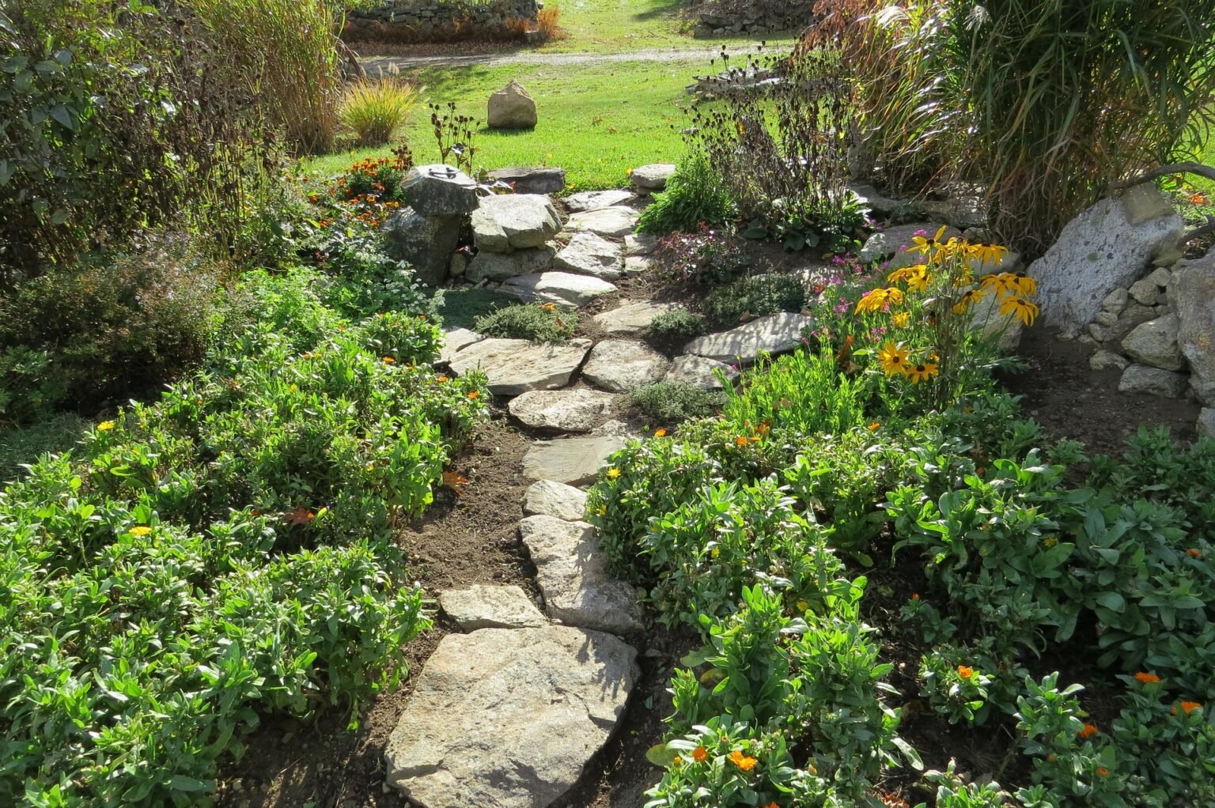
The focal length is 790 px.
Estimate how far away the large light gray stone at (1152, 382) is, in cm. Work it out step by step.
Edges: (1121, 376), (1186, 385)
Physical size ≈ 29.1 cm
Size in the image = √((1186 − 1121)² + (385 − 376)²) = 66 px
Depth = focal length × physical size ÷ size in the image = 790 × 29.1 ÷ 66 = 348.3 cm
